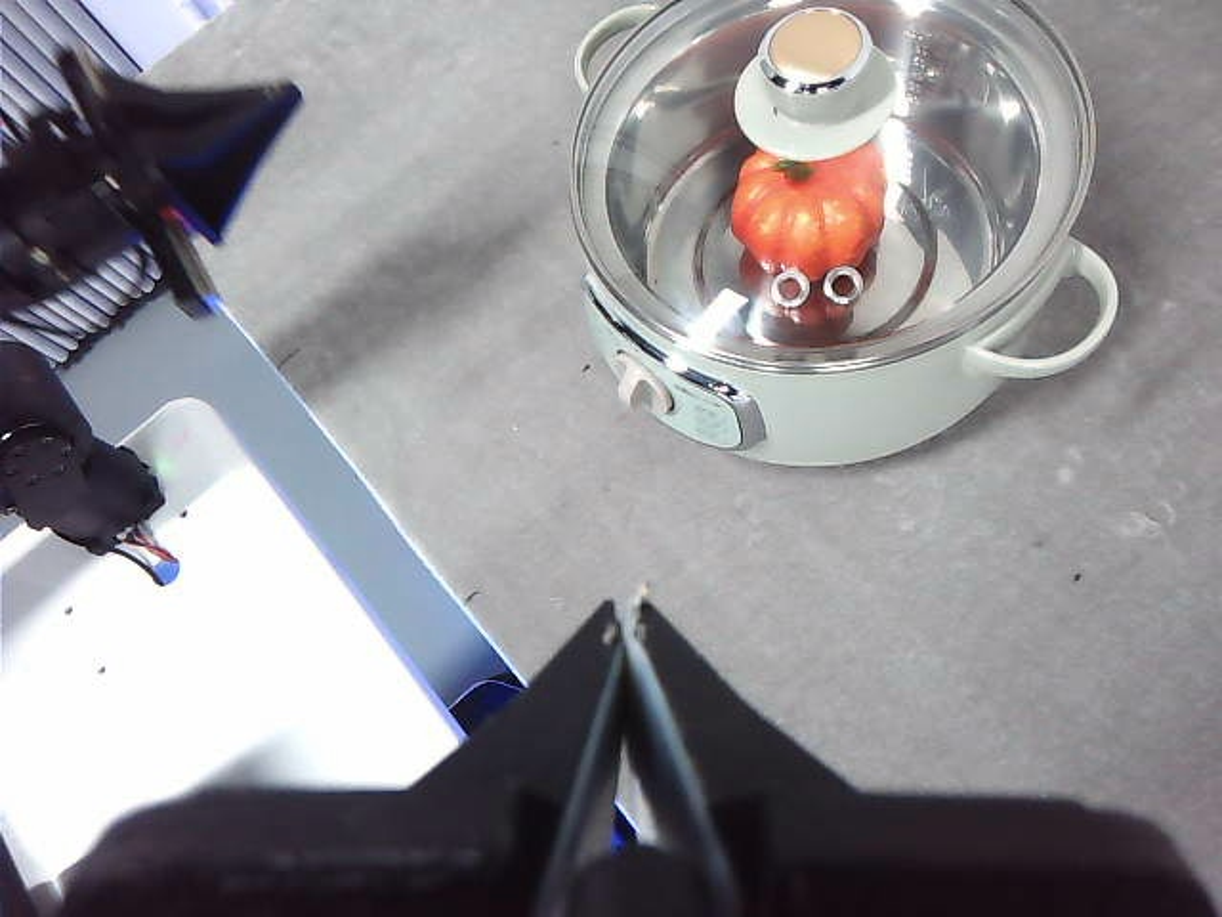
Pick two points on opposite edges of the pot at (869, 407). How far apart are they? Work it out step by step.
True size ~ 22.0 cm
Edge pixels: (579, 233), (1068, 233)
Size in the image = 1068 - 579 = 489 px
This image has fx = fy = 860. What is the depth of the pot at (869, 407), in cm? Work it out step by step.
Distance = focal length * true size / size in the image = 860 * 22.0 / 489 = 38.7 cm
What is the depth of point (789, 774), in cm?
8.2
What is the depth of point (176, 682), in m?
0.518
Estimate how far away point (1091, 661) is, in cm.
43.1
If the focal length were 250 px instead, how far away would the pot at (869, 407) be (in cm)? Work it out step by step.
Distance = focal length * true size / size in the image = 250 * 22.0 / 489 = 11.2 cm
